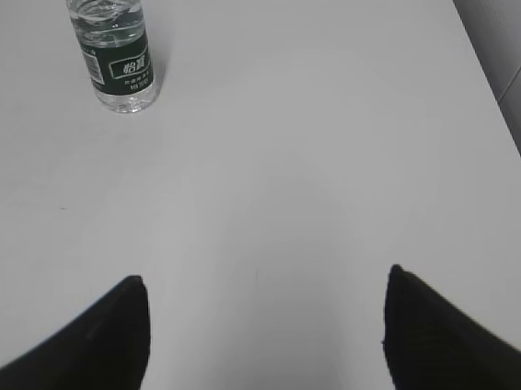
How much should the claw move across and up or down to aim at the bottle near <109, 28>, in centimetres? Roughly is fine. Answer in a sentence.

The sideways and vertical offset from the gripper's axis to the bottle near <109, 28> is 12 cm to the left and 5 cm up.

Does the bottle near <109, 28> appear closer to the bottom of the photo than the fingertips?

No.

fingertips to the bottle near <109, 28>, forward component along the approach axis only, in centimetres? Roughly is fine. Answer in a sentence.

The approach-axis offset between the TCP and the bottle near <109, 28> is 31 cm.

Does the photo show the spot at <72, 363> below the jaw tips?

Yes.

